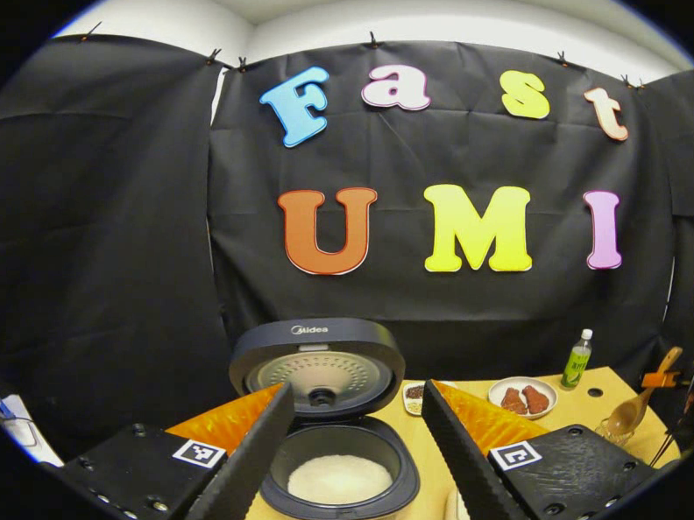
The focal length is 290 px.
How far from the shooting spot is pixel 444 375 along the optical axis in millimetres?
838

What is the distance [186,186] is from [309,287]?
0.592 m

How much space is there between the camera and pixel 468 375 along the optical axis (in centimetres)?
82.2

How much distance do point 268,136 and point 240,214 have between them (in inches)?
13.39

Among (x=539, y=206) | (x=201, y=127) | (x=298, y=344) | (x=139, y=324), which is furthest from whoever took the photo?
(x=201, y=127)

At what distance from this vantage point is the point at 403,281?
0.858m

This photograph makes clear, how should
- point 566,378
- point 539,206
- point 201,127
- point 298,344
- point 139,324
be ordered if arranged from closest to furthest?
point 298,344, point 566,378, point 139,324, point 539,206, point 201,127

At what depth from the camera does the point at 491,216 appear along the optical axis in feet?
2.619

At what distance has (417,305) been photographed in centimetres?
85.1

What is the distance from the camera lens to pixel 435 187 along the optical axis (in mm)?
823

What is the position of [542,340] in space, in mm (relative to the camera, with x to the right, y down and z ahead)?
(672, 318, 756)

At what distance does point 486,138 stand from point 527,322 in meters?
0.719

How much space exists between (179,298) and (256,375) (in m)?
0.664

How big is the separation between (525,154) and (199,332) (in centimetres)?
132.2

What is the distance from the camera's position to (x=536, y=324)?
2.488 ft

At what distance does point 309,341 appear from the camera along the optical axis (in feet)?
0.883

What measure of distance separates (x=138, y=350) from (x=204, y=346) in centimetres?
26.1

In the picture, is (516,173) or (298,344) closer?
(298,344)

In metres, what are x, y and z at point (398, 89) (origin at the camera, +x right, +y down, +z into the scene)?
(0.164, -0.681, 0.798)

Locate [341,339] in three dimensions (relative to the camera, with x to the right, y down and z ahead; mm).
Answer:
(-7, 91, 274)

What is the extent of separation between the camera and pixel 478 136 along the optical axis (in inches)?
30.65

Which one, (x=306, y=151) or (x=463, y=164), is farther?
(x=306, y=151)
